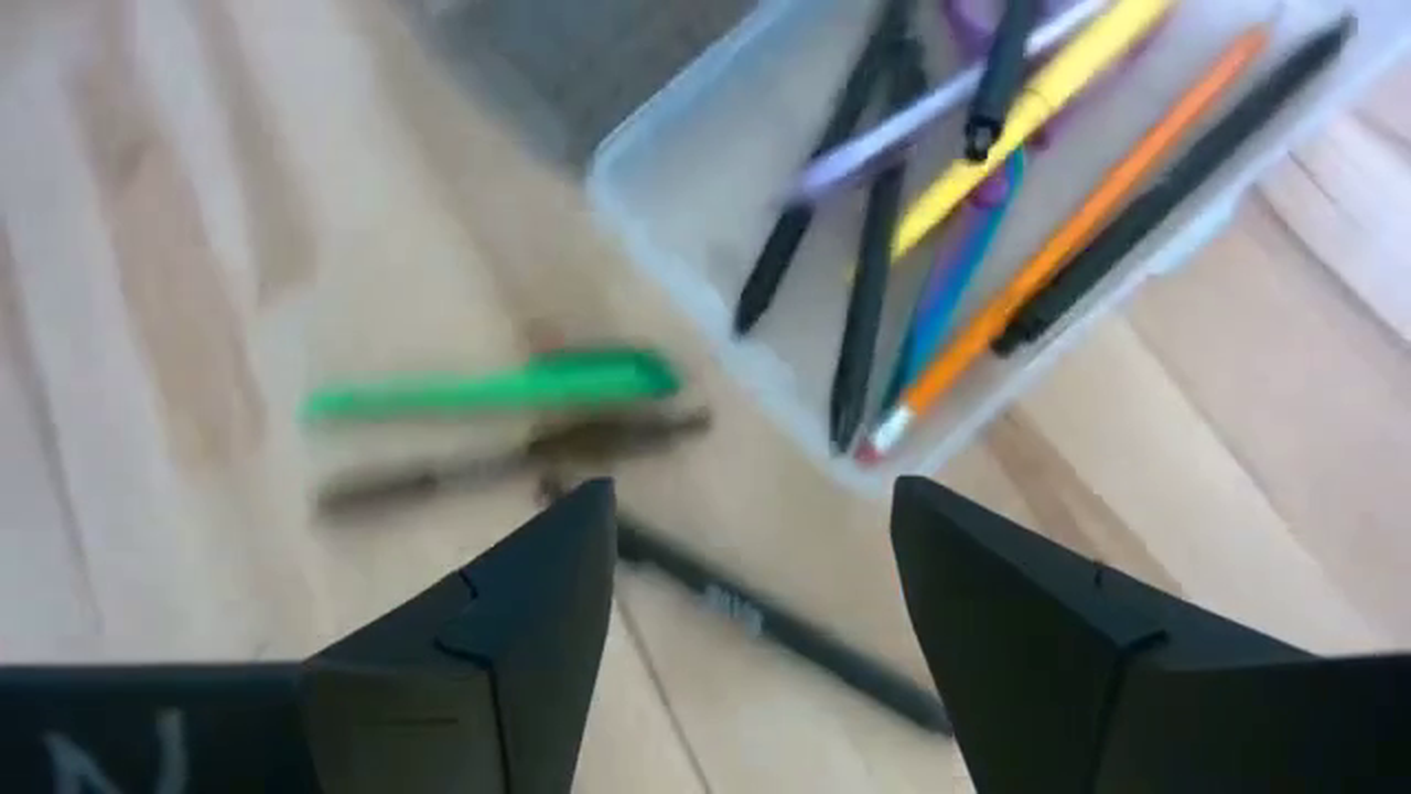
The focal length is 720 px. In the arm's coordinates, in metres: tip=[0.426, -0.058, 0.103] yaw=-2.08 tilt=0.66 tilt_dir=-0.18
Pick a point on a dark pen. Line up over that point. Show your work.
Dark pen: pixel (777, 625)
Spot straight below the gripper: (830, 552)
Offset right in the picture ~ -0.015 m
Offset up in the picture ~ -0.020 m
Picture right, in the arm's axes = (cos(yaw), sin(yaw)) = (cos(-2.08), sin(-2.08)) = (-0.487, -0.873)
Picture up, in the arm's axes = (-sin(yaw), cos(yaw)) = (0.873, -0.487)
Move = offset right * picture right + offset up * picture up = -0.015 * (-0.487, -0.873) + (-0.020) * (0.873, -0.487) = (-0.010, 0.023) m
Goal = tip + move = (0.426, -0.058) + (-0.010, 0.023) = (0.416, -0.035) m
Distance to move = sqrt((-0.010)**2 + 0.023**2) = 0.025 m
Lined up before moving (within 0.02 m)? 0.025 >= 0.02, so no
